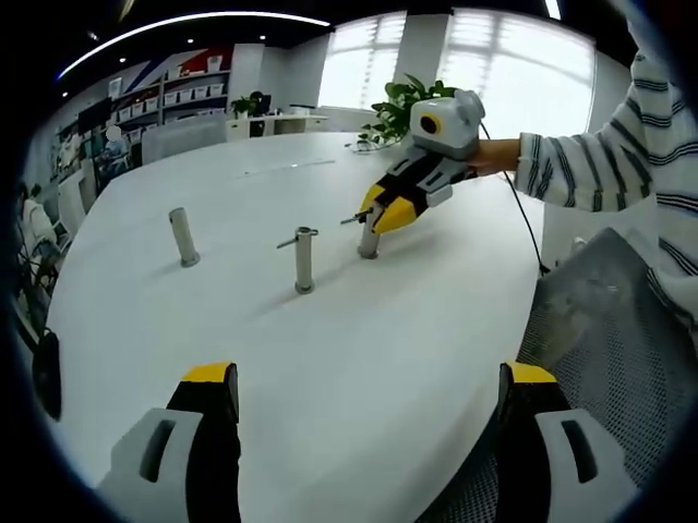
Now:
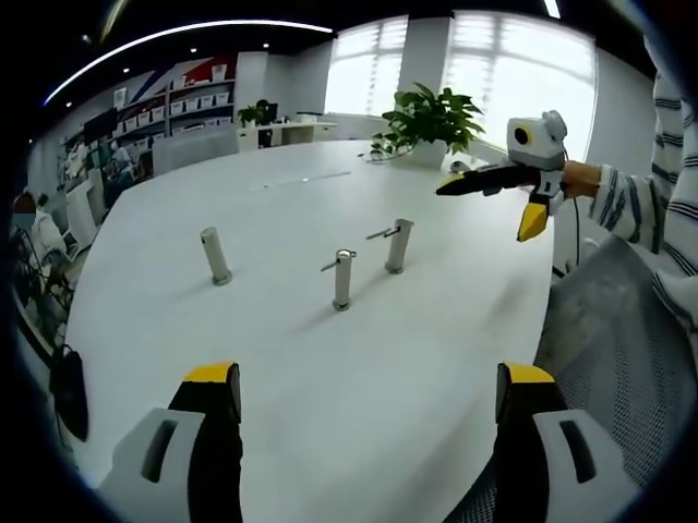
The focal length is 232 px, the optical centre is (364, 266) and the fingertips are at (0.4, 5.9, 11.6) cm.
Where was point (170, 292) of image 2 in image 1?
[141, 274]
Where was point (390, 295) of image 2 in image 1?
[360, 280]
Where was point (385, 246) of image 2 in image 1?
[358, 231]
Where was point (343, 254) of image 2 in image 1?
[301, 231]
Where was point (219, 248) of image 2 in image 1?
[187, 229]
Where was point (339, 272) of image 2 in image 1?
[299, 252]
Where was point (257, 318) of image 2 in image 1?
[219, 299]
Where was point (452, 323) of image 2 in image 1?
[425, 311]
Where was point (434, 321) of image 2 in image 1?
[405, 309]
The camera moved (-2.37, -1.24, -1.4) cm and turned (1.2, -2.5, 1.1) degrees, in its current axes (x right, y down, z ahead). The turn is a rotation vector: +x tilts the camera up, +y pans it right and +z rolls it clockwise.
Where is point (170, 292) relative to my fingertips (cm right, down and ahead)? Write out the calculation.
In image 1: (141, 274)
Lens distortion: too large to triangulate
Depth ~ 20.5 cm
Right of the camera ~ -23.3 cm
Down from the camera ~ 3.2 cm
Offset = (right, down, depth) - fingertips = (-23.3, 3.2, 20.5) - (0.4, 5.9, 11.6) = (-23.7, -2.7, 8.9) cm
Would closing now pinch that exact spot? no
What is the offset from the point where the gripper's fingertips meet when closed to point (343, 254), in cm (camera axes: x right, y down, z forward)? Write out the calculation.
In image 1: (301, 231)
Lens distortion: small
With the camera's turn undone = (301, 231) rotated by (-1.2, 2.5, -1.1) degrees = (311, 237)
Parallax in x = 311 - 343 = -32 px
Pixels from centre = 311 - 364 = -53 px
Depth = (focal length * move right - pixels from centre * move ahead) / parallax = (232 * (-2.37) - (-53) * (-1.4)) / (-32) = (-549.84 - 74.2) / (-32) = -624.04 / (-32) = 19.5 cm
Right of the camera = (x - centre x) * depth / focal length = (343 - 364) * 19.5 / 232 = -1.8 cm
Down from the camera = (y - centre y) * depth / focal length = (254 - 266) * 19.5 / 232 = -1.0 cm
Offset = (right, down, depth) - fingertips = (-1.8, -1.0, 19.5) - (0.4, 5.9, 11.6) = (-2.2, -6.9, 7.9) cm
Would closing now pinch that exact spot? no
